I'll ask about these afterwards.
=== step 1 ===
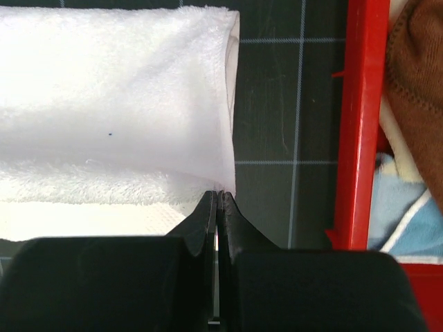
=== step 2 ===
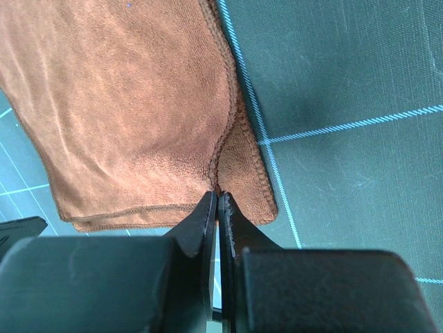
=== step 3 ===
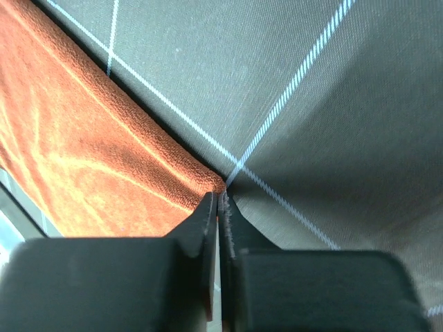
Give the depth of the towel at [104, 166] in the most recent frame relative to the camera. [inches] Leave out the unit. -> 8.1
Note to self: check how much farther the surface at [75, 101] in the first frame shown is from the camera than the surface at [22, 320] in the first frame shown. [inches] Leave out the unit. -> 7.1
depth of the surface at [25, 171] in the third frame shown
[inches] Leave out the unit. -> 13.4
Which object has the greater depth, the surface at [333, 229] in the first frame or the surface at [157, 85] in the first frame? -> surface at [333, 229] in the first frame
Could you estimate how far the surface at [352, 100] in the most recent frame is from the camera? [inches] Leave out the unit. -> 3.9
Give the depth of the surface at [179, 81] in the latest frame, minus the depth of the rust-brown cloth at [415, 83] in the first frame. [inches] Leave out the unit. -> -1.8
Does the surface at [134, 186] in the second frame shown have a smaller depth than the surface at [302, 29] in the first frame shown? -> No.
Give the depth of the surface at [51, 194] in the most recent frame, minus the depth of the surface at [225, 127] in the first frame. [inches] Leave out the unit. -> 5.4
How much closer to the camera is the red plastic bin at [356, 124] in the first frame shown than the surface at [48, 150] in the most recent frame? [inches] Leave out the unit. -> 3.3
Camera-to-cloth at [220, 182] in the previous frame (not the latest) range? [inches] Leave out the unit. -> 8.4
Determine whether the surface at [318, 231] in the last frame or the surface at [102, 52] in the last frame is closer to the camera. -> surface at [318, 231] in the last frame
